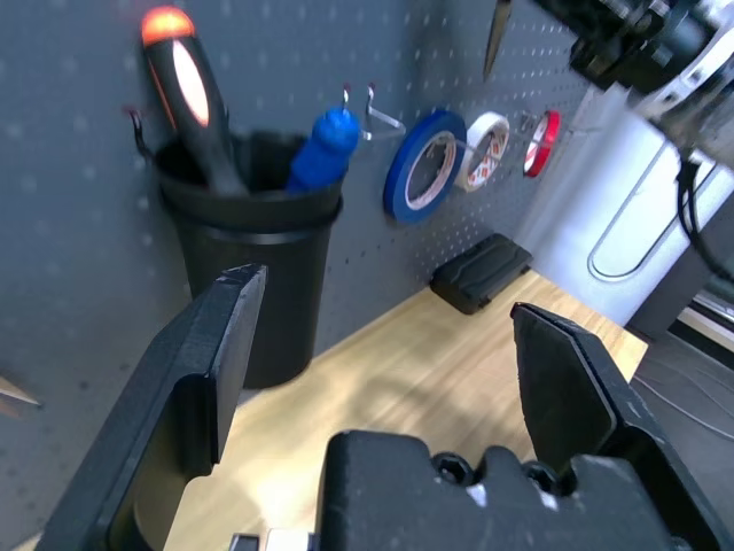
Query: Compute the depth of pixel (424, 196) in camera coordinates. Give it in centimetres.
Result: About 47.7 centimetres.
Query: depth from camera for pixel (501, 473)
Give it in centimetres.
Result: About 6.4 centimetres.
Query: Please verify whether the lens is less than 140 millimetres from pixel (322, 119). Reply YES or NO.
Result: NO.
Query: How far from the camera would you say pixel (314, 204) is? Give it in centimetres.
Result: About 18.4 centimetres.
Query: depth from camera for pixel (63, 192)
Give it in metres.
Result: About 0.211 metres.
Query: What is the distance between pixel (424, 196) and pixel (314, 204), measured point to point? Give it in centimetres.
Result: About 31.0 centimetres.
